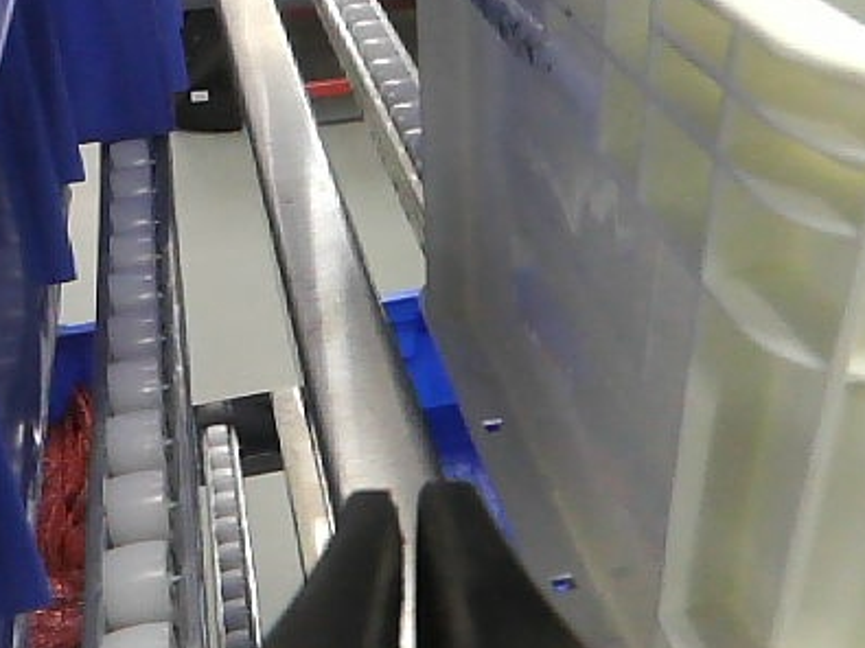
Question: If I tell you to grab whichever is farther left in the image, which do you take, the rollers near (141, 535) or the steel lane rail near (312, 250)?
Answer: the rollers

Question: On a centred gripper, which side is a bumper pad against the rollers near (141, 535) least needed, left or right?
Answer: right

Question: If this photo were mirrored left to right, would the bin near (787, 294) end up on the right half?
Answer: no

